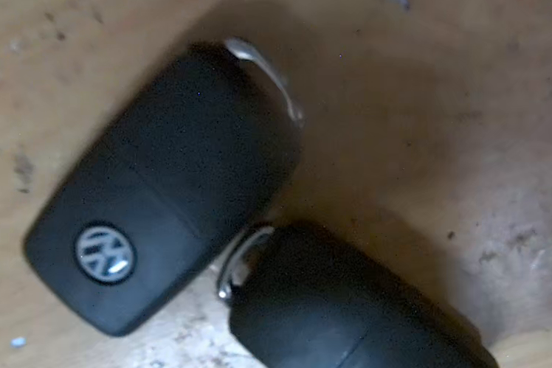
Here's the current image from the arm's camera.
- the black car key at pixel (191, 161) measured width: 1.3 in.
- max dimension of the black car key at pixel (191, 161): 2.6 in.
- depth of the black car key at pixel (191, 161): 3.9 in.
